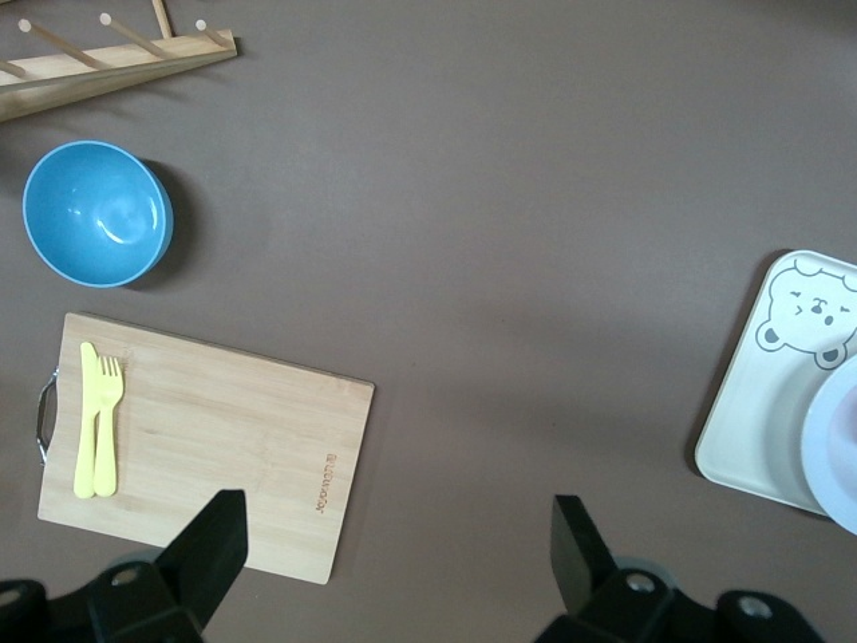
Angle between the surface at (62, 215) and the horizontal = 48°
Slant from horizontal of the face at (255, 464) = 1°
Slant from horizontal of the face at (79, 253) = 44°
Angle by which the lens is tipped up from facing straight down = 7°
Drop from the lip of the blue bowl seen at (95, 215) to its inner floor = 4.0 centimetres
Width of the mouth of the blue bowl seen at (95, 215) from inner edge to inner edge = 12.3 centimetres
